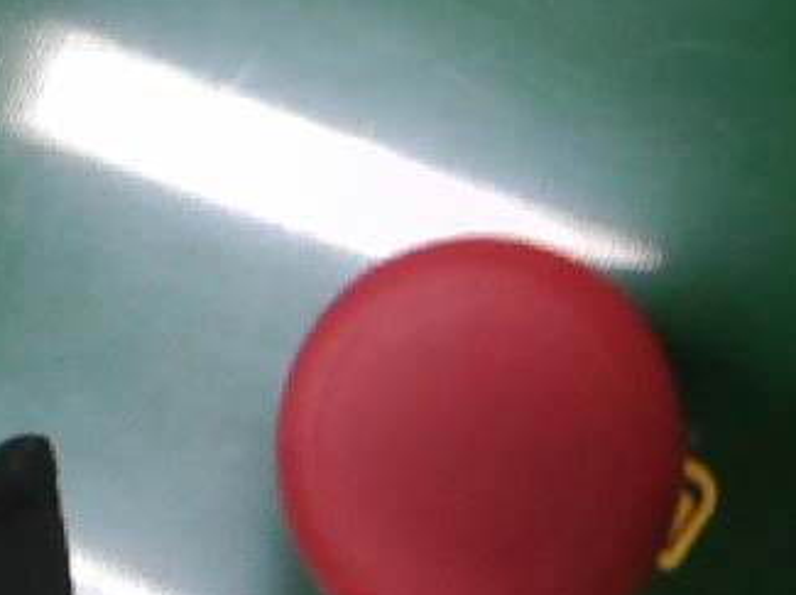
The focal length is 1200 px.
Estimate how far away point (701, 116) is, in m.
0.185
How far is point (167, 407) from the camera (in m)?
0.189
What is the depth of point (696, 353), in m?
0.182
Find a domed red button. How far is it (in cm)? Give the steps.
Location: (481, 434)
Edge pixels: (287, 519), (675, 390)
Size in pixels = √((675 - 287)² + (519 - 390)²) = 409 px
Real size ≈ 4.1 cm
Distance = focal length × real size / size in pixels = 1200 × 4.1 / 409 = 12.0 cm
